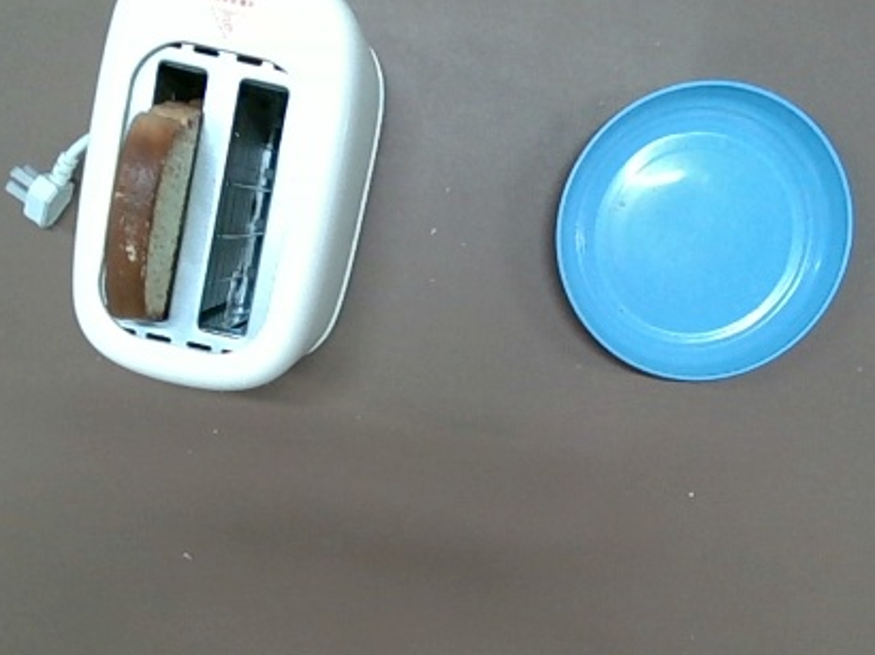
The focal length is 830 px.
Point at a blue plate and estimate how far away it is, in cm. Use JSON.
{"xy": [705, 229], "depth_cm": 56.3}
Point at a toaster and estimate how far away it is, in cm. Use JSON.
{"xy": [235, 33], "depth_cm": 40.0}
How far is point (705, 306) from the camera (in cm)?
57.2
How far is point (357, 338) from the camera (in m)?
0.591
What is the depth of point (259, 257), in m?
0.465
